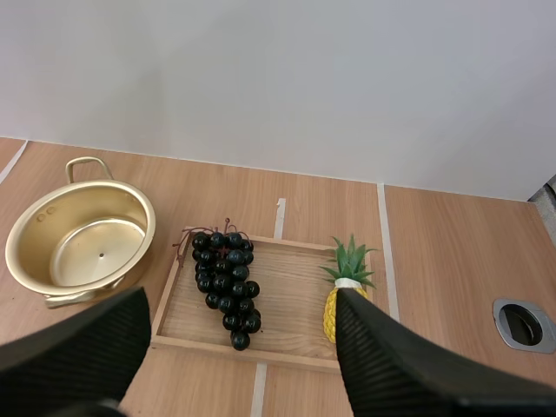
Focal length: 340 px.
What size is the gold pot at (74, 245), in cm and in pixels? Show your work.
True size ≈ 16.1 cm
Opposite edges: (40, 293), (131, 185)
Size in pixels = √((131 − 40)² + (293 − 185)²) = 141 px
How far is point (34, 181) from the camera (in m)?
0.528
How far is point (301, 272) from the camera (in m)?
0.457
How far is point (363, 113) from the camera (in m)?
0.466
